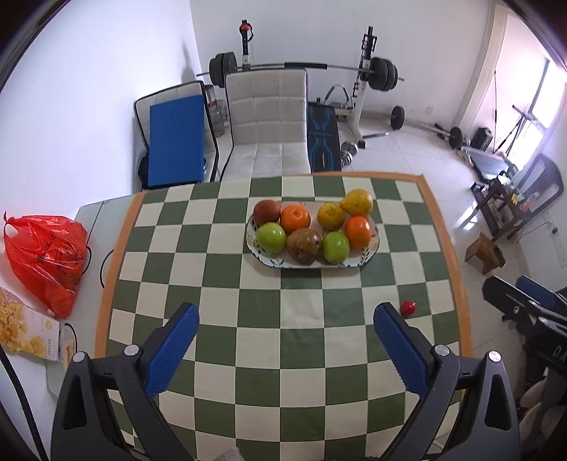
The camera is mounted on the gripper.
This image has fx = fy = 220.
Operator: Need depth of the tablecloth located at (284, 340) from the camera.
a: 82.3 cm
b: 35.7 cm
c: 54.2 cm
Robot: b: 35.7 cm
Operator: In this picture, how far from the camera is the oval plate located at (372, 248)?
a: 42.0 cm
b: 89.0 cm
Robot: a: 42.0 cm
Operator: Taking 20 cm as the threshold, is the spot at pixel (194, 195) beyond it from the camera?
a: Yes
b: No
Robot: a: Yes
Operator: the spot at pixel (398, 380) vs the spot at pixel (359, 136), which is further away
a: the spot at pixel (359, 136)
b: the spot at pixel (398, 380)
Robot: a: the spot at pixel (359, 136)
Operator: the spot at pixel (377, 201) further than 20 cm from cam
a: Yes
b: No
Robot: a: Yes
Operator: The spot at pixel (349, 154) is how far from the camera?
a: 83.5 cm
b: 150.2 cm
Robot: b: 150.2 cm
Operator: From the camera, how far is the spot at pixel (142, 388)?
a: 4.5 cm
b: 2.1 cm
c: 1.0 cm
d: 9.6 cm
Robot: a: 4.5 cm
